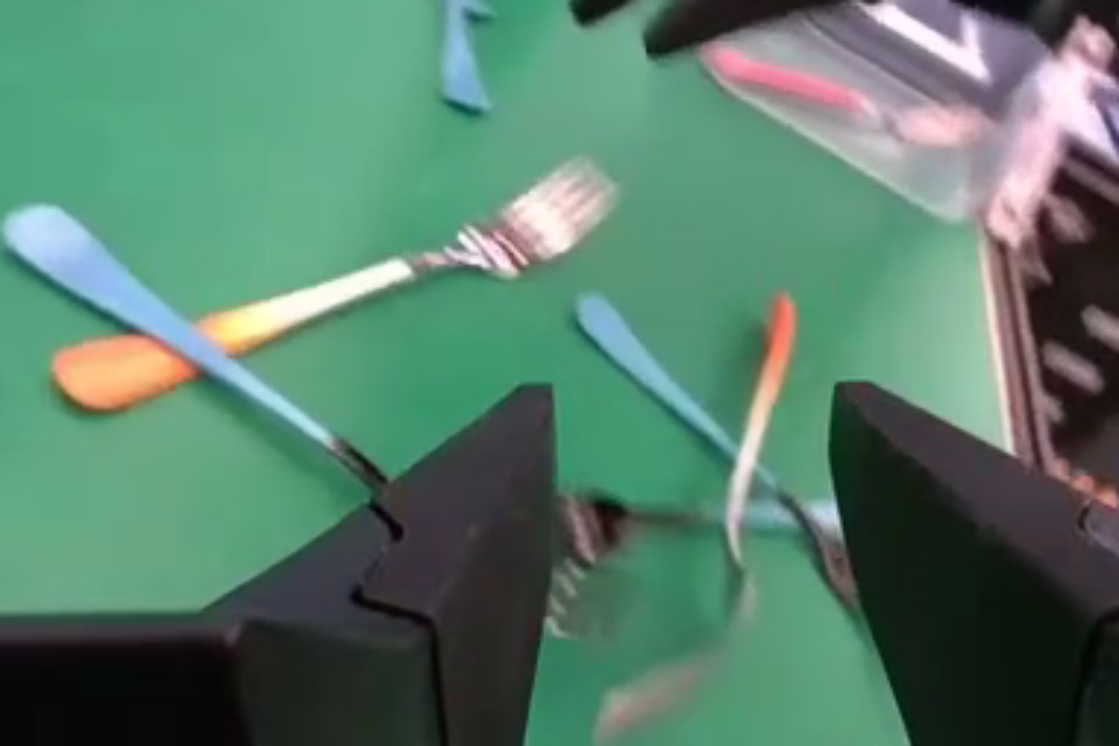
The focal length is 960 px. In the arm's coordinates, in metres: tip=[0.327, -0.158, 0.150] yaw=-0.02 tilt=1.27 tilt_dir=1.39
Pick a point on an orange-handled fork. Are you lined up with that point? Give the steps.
Orange-handled fork: pixel (113, 371)
Where the gripper would land if lowered vertically: below the picture
Gap right in the picture ≈ -0.081 m
Gap up in the picture ≈ 0.099 m
Picture right, in the arm's axes = (cos(yaw), sin(yaw)) = (cos(-0.02), sin(-0.02)) = (1.000, -0.020)
Picture up, in the arm's axes = (-sin(yaw), cos(yaw)) = (0.020, 1.000)
Move = gap right × picture right + gap up × picture up = -0.081 × (1.000, -0.020) + 0.099 × (0.020, 1.000) = (-0.079, 0.101) m
Goal = tip + move = (0.327, -0.158) + (-0.079, 0.101) = (0.248, -0.057) m
Distance to move = √((-0.079)² + 0.101²) = 0.128 m
Lined up (within 0.02 m)? 0.128 ≥ 0.02, so no
